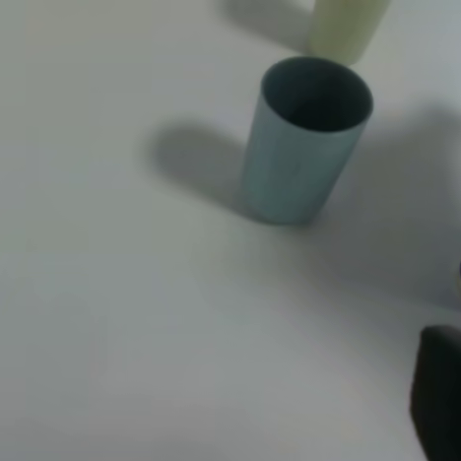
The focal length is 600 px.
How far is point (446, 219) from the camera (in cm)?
43.0
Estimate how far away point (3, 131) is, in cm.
46.6
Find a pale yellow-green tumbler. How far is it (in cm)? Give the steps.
Pixel: (345, 25)
Edge pixels: (310, 32), (374, 32)
Span in pixels = 374 - 310 = 64 px
Real span ≈ 5.4 cm
Depth = focal length × real span / span in pixels = 600 × 5.4 / 64 = 50.6 cm
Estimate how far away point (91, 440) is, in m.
0.313
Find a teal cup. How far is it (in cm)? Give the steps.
Pixel: (314, 107)
Edge pixels: (288, 223), (325, 59)
Span in pixels = √((325 - 288)² + (223 - 59)²) = 168 px
Real span ≈ 10.9 cm
Depth = focal length × real span / span in pixels = 600 × 10.9 / 168 = 38.9 cm
